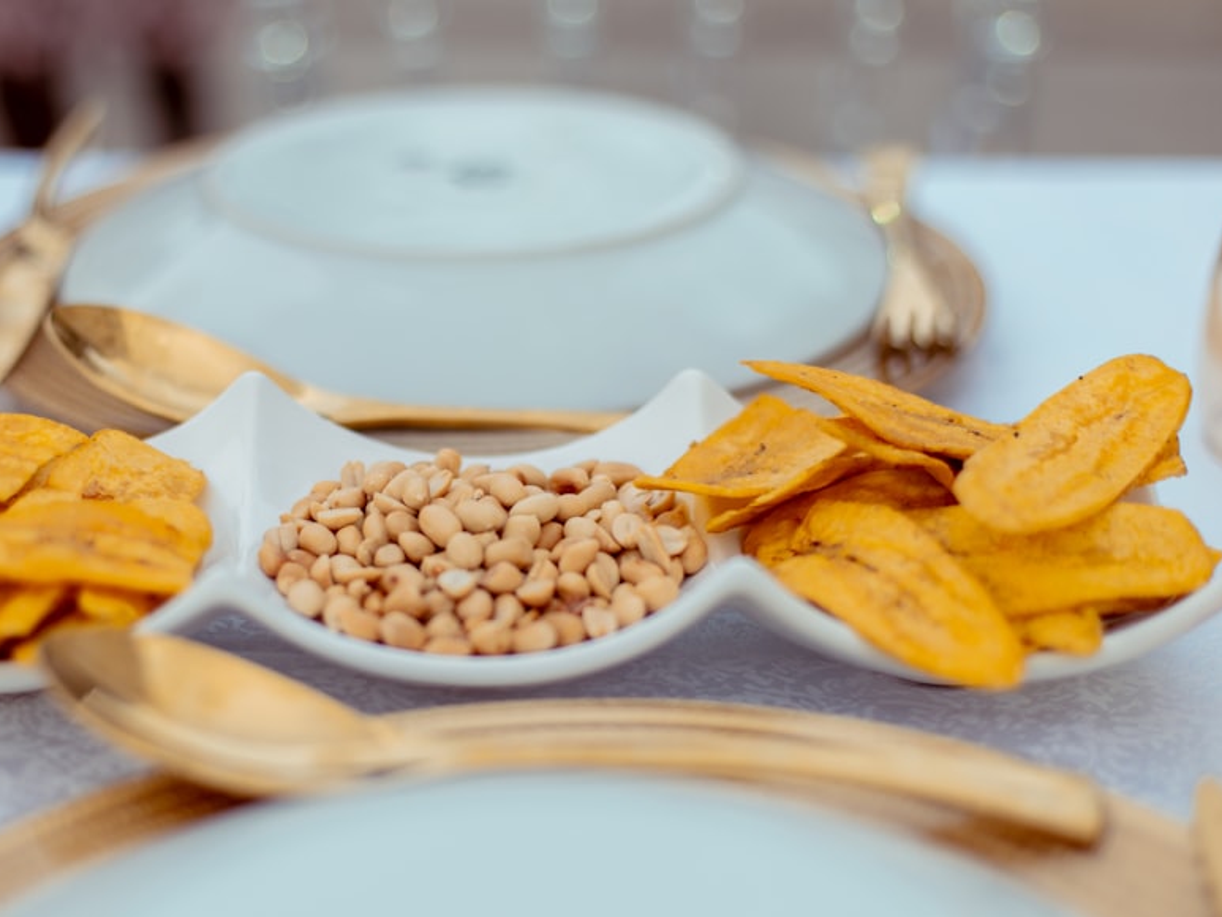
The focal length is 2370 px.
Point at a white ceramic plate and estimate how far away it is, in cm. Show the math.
Pixel: (495, 247)
Edge pixels: (78, 241), (881, 260)
Size in the image = √((881 − 78)² + (260 − 241)²) = 803 px
True size ≈ 24.4 cm
Distance from the camera = focal length × true size ÷ size in the image = 2370 × 24.4 ÷ 803 = 72.0 cm
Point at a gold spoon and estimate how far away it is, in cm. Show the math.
Pixel: (437, 740)
Edge pixels: (49, 685), (1101, 796)
Size in the image = √((1101 − 49)² + (796 − 685)²) = 1058 px
True size ≈ 22.3 cm
Distance from the camera = focal length × true size ÷ size in the image = 2370 × 22.3 ÷ 1058 = 50.0 cm
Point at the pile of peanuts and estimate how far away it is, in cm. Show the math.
Pixel: (482, 554)
Edge pixels: (258, 557), (704, 550)
Size in the image = √((704 − 258)² + (557 − 550)²) = 446 px
True size ≈ 10.8 cm
Distance from the camera = focal length × true size ÷ size in the image = 2370 × 10.8 ÷ 446 = 57.4 cm
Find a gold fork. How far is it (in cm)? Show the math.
Pixel: (908, 271)
Edge pixels: (886, 146), (908, 366)
Size in the image = √((908 − 886)² + (366 − 146)²) = 221 px
True size ≈ 6.9 cm
Distance from the camera = focal length × true size ÷ size in the image = 2370 × 6.9 ÷ 221 = 74.0 cm
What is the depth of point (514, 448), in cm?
65.4
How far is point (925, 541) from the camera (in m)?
0.547
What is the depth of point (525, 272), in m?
0.692
